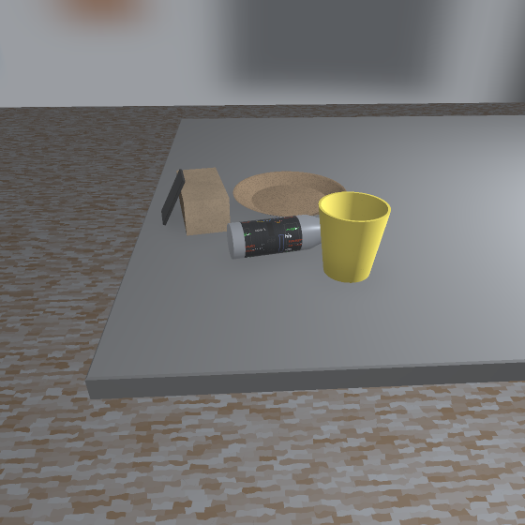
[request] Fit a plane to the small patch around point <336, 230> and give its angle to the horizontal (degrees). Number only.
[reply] 82
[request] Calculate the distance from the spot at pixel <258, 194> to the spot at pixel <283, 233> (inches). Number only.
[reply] 8.3
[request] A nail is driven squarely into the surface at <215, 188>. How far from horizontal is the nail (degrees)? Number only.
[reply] 90
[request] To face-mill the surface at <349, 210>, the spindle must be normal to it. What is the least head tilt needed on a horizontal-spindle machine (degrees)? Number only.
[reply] 8
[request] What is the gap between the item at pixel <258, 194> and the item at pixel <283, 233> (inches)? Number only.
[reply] 1.5
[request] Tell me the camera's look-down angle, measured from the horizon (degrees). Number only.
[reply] 32
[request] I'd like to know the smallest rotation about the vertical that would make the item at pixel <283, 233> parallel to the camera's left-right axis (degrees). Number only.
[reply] 15
